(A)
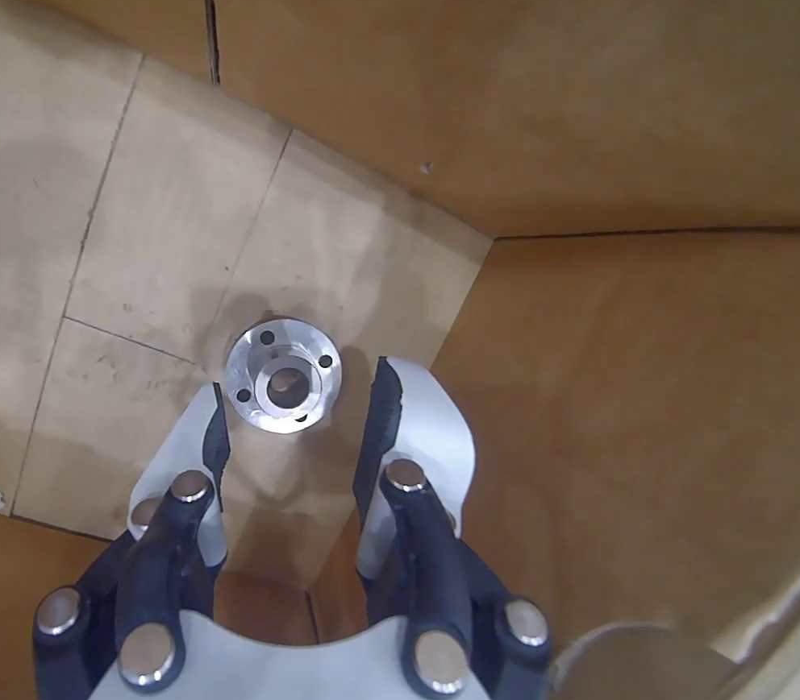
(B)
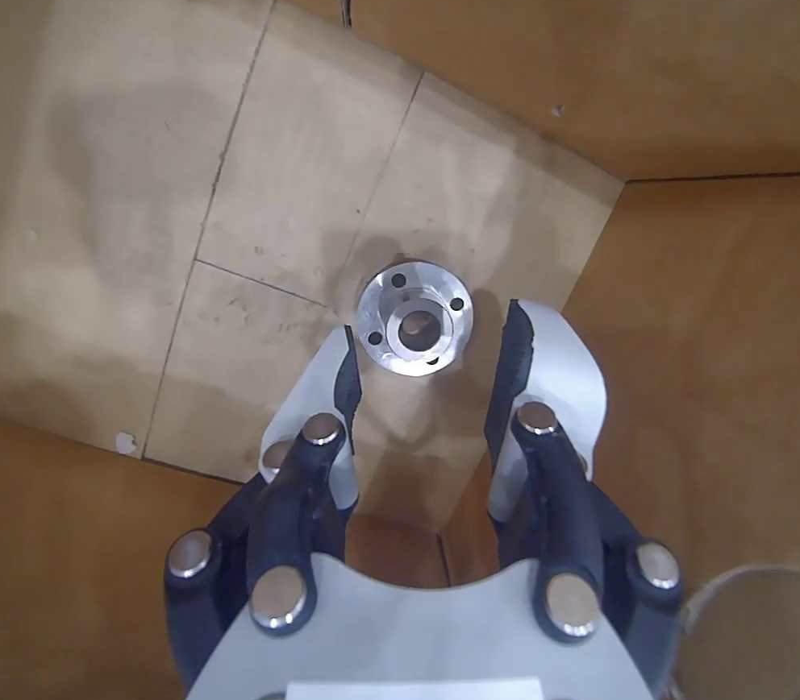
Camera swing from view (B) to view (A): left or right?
Right

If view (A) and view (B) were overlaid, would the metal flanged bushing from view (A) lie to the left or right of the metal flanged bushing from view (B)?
Left

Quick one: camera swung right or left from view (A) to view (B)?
Left

